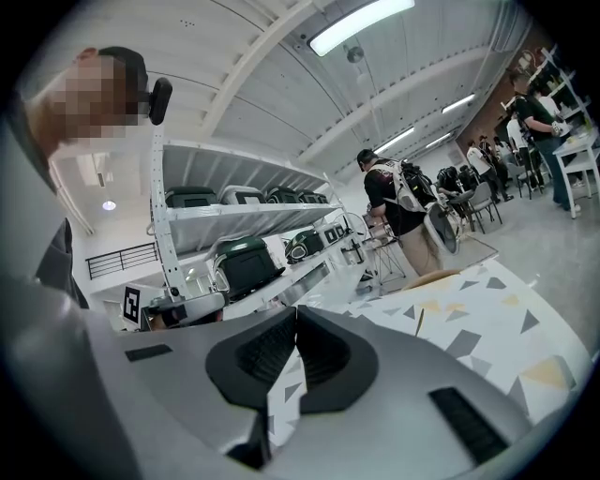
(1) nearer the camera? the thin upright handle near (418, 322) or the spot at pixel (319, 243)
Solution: the thin upright handle near (418, 322)
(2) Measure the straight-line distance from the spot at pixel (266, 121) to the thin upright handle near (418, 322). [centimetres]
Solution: approx. 247.0 centimetres
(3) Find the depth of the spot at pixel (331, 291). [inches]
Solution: approx. 53.2 inches
